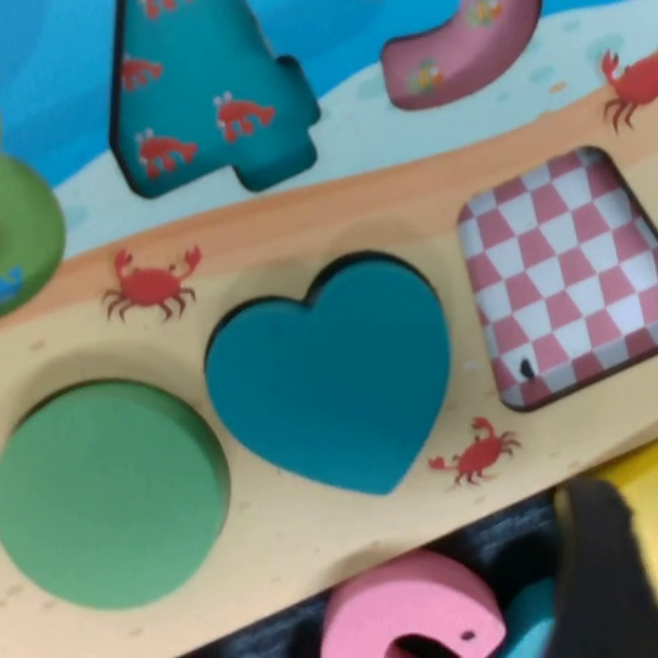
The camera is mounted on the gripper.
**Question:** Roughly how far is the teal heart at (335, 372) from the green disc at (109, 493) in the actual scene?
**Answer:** 38 mm

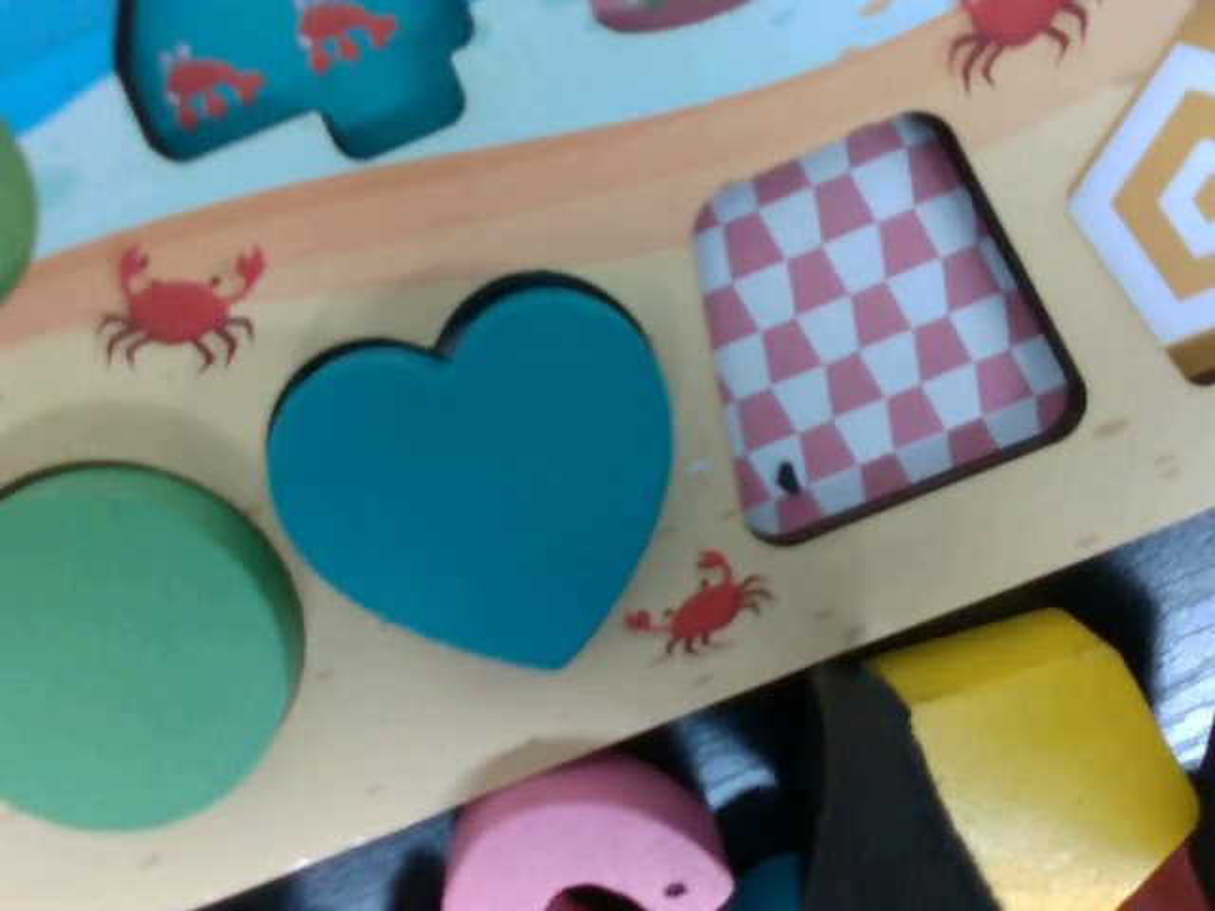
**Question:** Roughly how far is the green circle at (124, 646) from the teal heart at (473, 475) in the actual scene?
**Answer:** 35 mm

